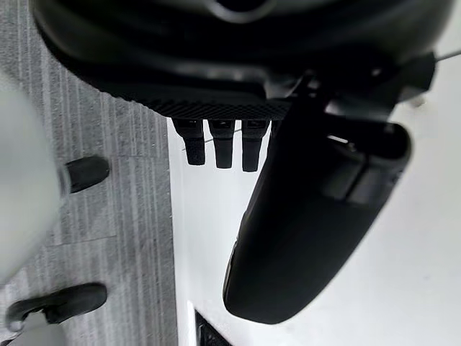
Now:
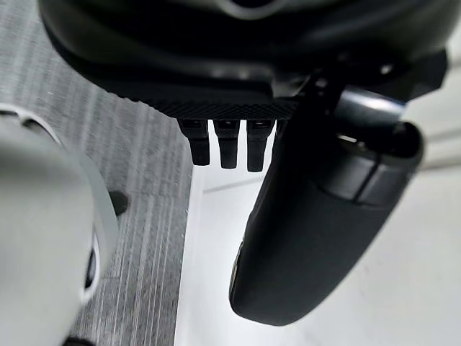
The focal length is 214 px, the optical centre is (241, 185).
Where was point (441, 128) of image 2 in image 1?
hidden
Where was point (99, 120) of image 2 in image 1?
[59, 83]
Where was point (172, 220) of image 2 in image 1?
[156, 180]
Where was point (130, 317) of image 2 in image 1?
[133, 268]
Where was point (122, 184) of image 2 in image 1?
[98, 149]
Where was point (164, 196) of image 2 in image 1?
[143, 157]
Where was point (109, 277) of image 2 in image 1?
[107, 236]
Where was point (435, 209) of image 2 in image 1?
hidden
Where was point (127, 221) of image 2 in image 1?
[112, 184]
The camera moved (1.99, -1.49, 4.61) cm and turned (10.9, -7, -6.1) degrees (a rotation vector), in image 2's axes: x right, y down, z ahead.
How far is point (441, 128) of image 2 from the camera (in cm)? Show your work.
Same point in image 1: hidden, so can't triangulate
Depth by eye ≈ 14.8 cm
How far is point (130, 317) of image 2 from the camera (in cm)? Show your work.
Same point in image 1: (133, 268)
Lens distortion: small
With the camera's turn undone = (133, 268) rotated by (-10.9, 7, 6.1) degrees = (146, 301)
Shift in x = 146 - 130 = 16 px
Pixels from centre = 146 - 241 = -95 px
Depth = (focal length × move right - pixels from centre × move ahead) / shift = (214 × 1.99 - (-95) × 4.61) / 16 = (425.86 - (-437.95)) / 16 = 863.81 / 16 = 54.0 cm
